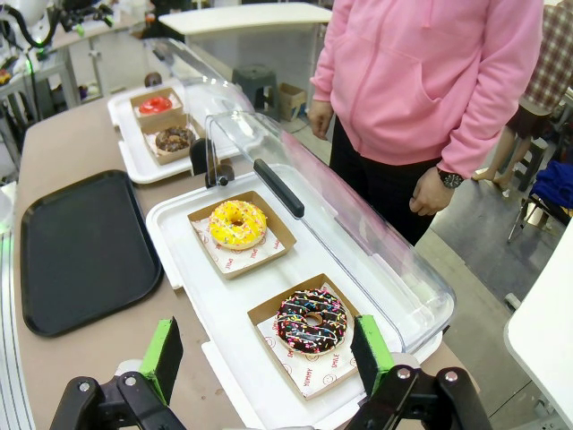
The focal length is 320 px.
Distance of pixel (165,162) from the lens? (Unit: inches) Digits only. 25.9
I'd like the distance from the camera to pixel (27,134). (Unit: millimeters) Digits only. 767
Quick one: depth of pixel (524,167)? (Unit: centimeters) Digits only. 218.6
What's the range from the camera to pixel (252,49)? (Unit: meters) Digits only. 2.398
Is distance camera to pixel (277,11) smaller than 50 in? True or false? false
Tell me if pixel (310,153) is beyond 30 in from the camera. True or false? false
